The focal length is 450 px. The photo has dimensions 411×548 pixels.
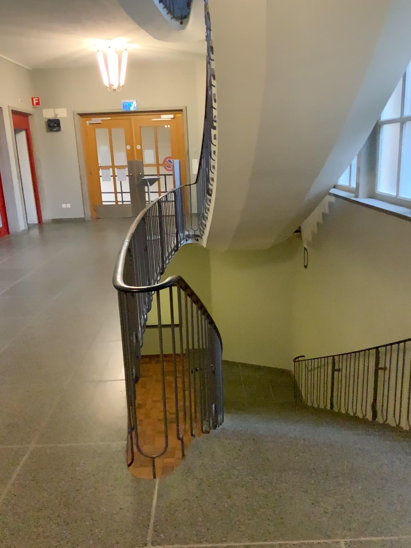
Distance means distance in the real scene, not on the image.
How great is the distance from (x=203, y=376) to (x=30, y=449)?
1227 millimetres

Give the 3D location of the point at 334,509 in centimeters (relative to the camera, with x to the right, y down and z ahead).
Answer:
(53, 98, 184)

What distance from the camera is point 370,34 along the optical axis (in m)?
3.11

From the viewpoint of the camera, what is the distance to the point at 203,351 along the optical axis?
10.3ft

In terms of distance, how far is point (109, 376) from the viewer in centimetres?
303

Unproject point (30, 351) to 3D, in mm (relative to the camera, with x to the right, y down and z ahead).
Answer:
(-1355, 645, 3516)

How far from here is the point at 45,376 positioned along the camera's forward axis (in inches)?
121

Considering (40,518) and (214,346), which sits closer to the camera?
(40,518)

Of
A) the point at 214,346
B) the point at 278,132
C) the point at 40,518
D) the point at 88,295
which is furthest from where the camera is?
the point at 88,295

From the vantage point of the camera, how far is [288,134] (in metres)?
4.28

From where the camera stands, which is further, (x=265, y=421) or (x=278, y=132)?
(x=278, y=132)

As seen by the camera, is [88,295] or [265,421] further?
[88,295]

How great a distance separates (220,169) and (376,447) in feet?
10.7

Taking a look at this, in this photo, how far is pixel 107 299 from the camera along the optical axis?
15.1 ft

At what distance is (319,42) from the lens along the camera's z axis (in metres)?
3.17

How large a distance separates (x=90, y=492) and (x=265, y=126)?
3.30 metres

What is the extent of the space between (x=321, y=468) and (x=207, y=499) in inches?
21.3

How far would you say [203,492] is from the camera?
196 cm

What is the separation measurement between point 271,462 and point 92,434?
3.13 ft

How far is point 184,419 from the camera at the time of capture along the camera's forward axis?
2209 millimetres

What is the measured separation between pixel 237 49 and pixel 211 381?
2.40 m

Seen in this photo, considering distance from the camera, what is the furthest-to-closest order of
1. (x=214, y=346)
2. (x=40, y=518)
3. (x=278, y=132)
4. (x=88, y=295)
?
(x=88, y=295), (x=278, y=132), (x=214, y=346), (x=40, y=518)

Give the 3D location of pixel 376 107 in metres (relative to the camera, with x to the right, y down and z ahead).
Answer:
(1.53, -1.43, 4.03)
